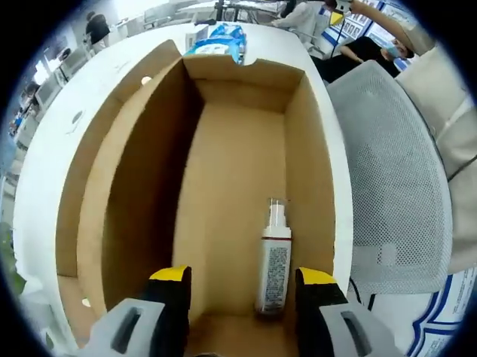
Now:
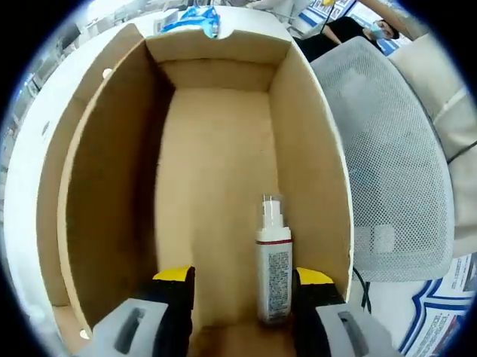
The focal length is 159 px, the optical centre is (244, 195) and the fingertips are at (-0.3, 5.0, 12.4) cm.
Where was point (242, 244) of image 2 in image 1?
[249, 240]
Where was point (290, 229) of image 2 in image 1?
[291, 229]
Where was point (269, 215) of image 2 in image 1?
[274, 216]
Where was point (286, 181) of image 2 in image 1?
[292, 189]
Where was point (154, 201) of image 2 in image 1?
[179, 197]
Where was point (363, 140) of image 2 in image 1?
[370, 159]
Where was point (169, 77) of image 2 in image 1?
[200, 91]
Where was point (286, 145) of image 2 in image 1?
[294, 160]
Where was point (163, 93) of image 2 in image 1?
[195, 105]
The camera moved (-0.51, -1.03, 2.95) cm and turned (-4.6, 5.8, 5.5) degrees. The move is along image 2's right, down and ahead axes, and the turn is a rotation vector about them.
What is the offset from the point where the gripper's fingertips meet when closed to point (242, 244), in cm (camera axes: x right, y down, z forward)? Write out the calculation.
Match in image 1: (249, 240)
Lens distortion: small
Without the rotation = (249, 240) rotated by (4.6, -5.8, -5.5) degrees = (237, 227)
Shift in y = 227 - 244 = -17 px
Pixels from centre = 227 - 195 = 32 px
Depth = (focal length * move down - pixels from centre * move ahead) / shift = (159 * (-1.03) - 32 * 2.95) / (-17) = (-163.77 - 94.4) / (-17) = -258.17 / (-17) = 15.2 cm
Right of the camera = (x - centre x) * depth / focal length = (242 - 244) * 15.2 / 159 = -0.2 cm
Down from the camera = (y - centre y) * depth / focal length = (244 - 195) * 15.2 / 159 = 4.7 cm
From the fingertips = (right, down, depth) - fingertips = (-0.2, 4.7, 15.2) - (-0.3, 5.0, 12.4) = (0.1, -0.3, 2.8) cm
If I closed now, would that point be between the fingertips? no
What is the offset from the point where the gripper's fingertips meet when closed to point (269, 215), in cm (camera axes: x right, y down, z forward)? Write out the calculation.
Match in image 1: (274, 216)
Lens distortion: too large to triangulate
Estimated depth ~ 13.0 cm
Right of the camera = (x - centre x) * depth / focal length = (269 - 244) * 13.0 / 159 = 2.0 cm
Down from the camera = (y - centre y) * depth / focal length = (215 - 195) * 13.0 / 159 = 1.6 cm
From the fingertips = (right, down, depth) - fingertips = (2.0, 1.6, 13.0) - (-0.3, 5.0, 12.4) = (2.3, -3.4, 0.6) cm
If I closed now, would that point be between the fingertips? no
